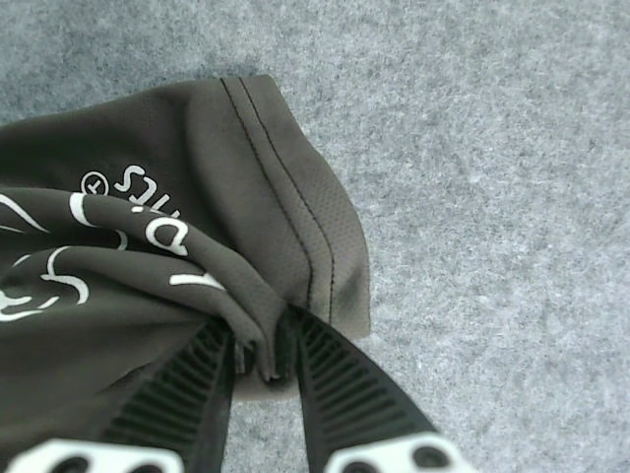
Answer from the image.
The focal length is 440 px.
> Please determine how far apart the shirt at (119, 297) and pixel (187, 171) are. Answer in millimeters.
About 47 millimeters, straight-line.
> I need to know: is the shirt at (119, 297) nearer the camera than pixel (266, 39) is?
Yes
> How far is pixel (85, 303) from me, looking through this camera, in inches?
I'd estimate 5.4 inches.
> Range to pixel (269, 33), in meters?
Estimated at 0.182 meters.
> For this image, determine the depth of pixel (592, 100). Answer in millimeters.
Close to 177 millimeters.
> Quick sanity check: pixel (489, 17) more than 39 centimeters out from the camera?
No
